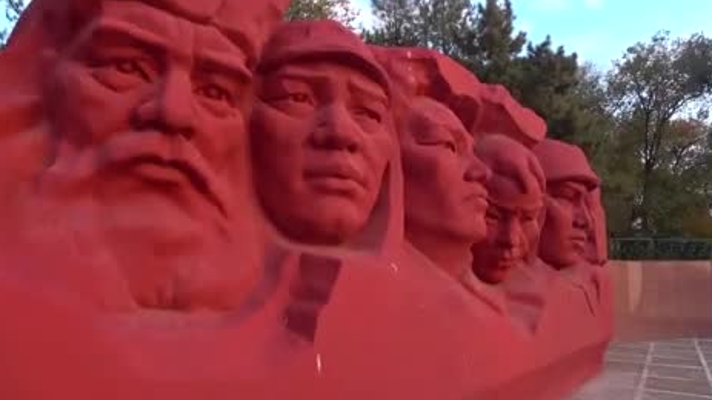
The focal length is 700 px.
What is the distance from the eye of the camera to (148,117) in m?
2.75

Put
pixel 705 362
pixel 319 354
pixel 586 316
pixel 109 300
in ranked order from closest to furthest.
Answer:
pixel 109 300, pixel 319 354, pixel 586 316, pixel 705 362

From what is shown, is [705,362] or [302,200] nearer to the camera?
[302,200]

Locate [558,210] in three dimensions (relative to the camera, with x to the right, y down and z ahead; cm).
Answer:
(213, 10, 730)

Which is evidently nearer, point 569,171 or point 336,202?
point 336,202

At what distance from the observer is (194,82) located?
9.92 feet

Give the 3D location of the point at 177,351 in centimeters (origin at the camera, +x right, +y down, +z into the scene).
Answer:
(-66, 56, 259)

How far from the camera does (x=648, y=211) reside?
87.3 ft

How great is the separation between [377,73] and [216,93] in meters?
1.04

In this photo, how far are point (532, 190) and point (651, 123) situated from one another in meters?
25.0

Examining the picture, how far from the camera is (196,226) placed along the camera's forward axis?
290 cm

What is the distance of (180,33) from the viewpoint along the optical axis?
289 cm

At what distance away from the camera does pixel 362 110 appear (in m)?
3.78

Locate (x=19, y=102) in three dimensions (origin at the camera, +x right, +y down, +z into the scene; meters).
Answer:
(-1.31, -0.38, 2.73)

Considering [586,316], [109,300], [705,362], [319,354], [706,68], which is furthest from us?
[706,68]

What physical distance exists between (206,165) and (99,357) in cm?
94

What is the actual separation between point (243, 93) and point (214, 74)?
28 cm

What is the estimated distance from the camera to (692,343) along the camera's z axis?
39.3 ft

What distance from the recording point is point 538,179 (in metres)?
6.07

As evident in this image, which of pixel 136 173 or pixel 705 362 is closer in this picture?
pixel 136 173

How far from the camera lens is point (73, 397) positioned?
225cm

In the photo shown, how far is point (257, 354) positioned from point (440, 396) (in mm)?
1501

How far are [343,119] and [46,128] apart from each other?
140 cm
